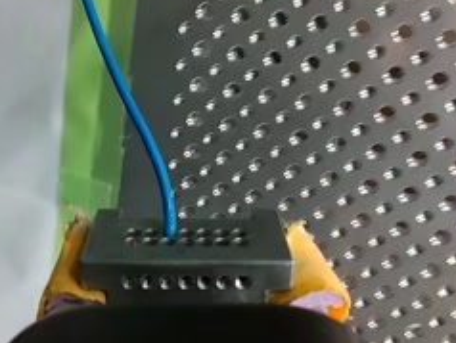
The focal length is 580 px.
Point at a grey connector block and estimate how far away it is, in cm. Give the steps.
Position in the image: (223, 263)
Opposite edges: (83, 257), (290, 257)
Span in the image = 290 − 83 = 207 px
Physical span ≈ 4.1 cm
Distance = focal length × physical span ÷ span in the image = 580 × 4.1 ÷ 207 = 11.5 cm
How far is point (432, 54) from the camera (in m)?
0.276
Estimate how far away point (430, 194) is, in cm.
29.9
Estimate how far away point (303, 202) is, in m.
0.325
